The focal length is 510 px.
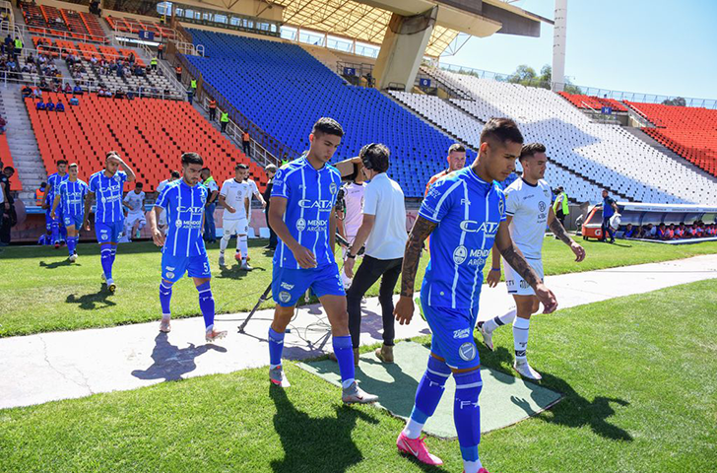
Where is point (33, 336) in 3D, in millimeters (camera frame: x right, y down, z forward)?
(-3484, 1073, 5469)

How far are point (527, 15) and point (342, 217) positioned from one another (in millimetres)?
37953

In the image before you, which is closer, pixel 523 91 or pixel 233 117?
pixel 233 117

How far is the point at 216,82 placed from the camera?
26.9 metres

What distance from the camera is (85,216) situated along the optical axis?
28.6ft

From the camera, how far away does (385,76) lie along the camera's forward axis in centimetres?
3672

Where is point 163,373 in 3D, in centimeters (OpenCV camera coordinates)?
(-179, 126, 468)

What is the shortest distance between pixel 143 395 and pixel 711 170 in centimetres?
3926

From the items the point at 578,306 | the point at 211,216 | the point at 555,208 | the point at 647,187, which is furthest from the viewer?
the point at 647,187

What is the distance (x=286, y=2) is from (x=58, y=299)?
125 feet

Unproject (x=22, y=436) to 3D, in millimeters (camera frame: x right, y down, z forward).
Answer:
(-2190, 1298, 3316)

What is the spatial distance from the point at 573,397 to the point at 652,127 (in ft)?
143

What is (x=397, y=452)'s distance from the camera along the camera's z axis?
3459mm

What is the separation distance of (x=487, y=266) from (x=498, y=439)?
7688 millimetres

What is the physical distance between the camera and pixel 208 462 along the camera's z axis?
3.20m

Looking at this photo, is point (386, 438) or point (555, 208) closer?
point (386, 438)

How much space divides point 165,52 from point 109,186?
93.2ft

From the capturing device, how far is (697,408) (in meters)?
4.44

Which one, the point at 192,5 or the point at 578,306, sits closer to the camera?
the point at 578,306

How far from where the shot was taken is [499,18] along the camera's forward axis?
37188 millimetres

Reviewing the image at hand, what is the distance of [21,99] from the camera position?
20.6m

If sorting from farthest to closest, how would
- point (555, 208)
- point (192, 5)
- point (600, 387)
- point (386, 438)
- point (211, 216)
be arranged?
point (192, 5), point (555, 208), point (211, 216), point (600, 387), point (386, 438)

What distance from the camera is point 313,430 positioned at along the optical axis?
3.70 m
